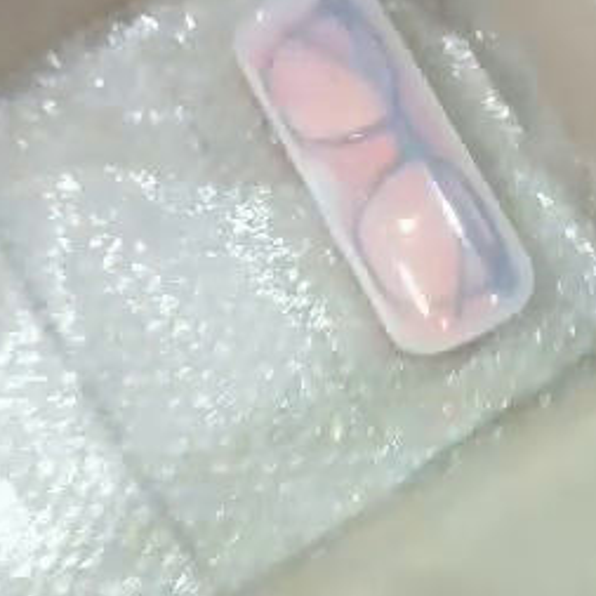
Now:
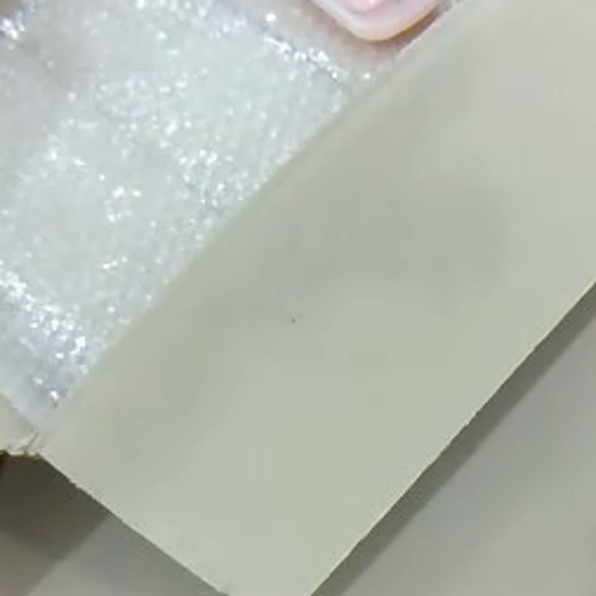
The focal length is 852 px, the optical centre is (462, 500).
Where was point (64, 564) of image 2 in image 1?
out of view
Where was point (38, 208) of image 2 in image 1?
out of view
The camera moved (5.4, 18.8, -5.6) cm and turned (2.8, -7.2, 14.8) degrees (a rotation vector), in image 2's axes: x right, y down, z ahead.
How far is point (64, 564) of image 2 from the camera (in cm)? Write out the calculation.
Same point in image 1: out of view, so can't triangulate
Estimated depth ≈ 38.4 cm
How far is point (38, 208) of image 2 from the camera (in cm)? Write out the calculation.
Same point in image 1: out of view, so can't triangulate
Estimated depth ≈ 38.1 cm
